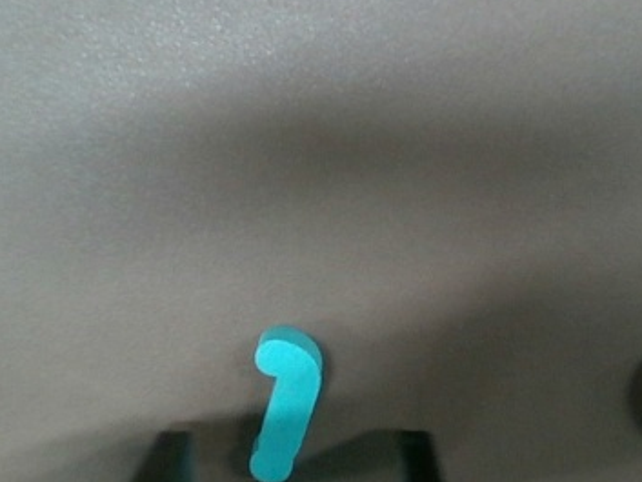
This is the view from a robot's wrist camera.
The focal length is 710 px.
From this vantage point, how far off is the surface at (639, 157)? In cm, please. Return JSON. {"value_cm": 14.6}
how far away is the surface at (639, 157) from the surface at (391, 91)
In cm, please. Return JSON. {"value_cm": 5.4}
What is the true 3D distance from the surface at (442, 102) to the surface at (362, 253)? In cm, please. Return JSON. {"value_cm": 3.6}
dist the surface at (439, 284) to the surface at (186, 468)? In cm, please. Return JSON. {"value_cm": 7.0}
